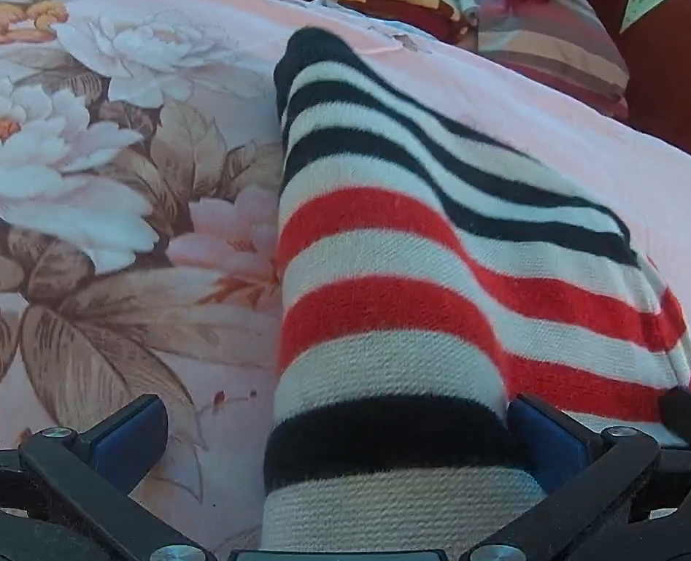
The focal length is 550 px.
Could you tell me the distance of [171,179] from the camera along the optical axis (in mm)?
219

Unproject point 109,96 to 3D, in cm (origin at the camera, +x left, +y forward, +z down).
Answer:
(11.1, 23.0, -8.7)

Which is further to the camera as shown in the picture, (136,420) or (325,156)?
(325,156)

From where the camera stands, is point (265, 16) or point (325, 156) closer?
point (325, 156)

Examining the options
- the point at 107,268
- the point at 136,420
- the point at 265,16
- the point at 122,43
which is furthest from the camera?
the point at 265,16

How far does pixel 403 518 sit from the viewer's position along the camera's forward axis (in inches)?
4.11

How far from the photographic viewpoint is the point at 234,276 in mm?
202

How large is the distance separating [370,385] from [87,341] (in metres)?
0.094

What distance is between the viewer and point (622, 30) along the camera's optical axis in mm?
1455

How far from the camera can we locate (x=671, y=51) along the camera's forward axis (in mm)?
1275

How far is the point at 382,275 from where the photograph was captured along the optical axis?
5.44 inches

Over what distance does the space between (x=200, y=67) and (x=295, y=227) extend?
158 millimetres

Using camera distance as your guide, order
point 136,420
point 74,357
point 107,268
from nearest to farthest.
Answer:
1. point 136,420
2. point 74,357
3. point 107,268

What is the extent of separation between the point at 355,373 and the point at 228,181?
136 millimetres

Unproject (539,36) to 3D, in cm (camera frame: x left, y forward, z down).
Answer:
(-45.5, 112.4, -56.9)

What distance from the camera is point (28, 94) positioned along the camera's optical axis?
20.6cm

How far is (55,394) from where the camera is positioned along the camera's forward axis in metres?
0.143

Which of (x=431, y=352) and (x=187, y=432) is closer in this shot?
(x=431, y=352)

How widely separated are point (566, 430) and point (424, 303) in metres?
0.048

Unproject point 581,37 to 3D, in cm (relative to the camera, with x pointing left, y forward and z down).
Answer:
(-58.1, 114.8, -59.1)

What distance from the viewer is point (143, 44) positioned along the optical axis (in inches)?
10.13

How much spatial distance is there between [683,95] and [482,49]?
0.623 meters

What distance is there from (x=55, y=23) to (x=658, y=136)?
4.989ft
